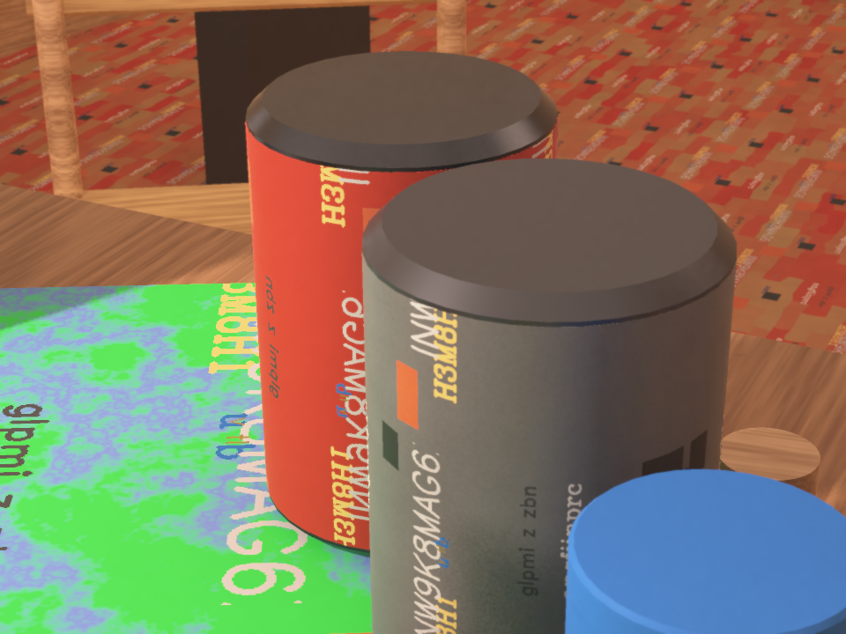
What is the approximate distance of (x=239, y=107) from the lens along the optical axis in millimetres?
2744

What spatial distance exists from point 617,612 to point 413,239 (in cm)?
9.6

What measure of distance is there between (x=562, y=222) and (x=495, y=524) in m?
0.06

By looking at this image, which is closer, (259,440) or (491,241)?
(491,241)

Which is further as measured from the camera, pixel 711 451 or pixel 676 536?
pixel 711 451

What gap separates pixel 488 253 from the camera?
32.3 cm

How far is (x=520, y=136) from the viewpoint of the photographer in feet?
1.26

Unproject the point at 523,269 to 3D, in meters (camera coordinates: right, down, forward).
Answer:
(0.019, -0.009, 0.317)

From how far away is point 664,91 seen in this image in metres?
3.33

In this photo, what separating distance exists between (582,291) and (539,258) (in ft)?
0.05

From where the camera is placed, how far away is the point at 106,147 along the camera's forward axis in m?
3.08

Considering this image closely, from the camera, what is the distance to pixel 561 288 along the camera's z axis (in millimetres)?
309

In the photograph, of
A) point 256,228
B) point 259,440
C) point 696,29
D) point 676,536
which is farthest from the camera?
point 696,29

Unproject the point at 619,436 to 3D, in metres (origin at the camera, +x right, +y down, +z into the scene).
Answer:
(0.037, 0.022, 0.319)

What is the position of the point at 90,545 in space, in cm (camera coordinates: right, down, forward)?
(-8.4, 5.8, 43.1)

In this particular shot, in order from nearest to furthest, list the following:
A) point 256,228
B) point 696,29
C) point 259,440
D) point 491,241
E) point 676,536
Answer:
point 676,536 < point 491,241 < point 256,228 < point 259,440 < point 696,29

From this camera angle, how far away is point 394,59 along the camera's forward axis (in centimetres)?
42.8

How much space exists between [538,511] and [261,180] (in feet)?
0.38

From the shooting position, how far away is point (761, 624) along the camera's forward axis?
0.842ft

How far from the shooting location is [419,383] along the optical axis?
323 millimetres

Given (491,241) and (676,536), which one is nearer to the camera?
(676,536)

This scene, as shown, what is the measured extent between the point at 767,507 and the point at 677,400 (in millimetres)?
41

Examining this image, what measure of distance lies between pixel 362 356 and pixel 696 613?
0.15m
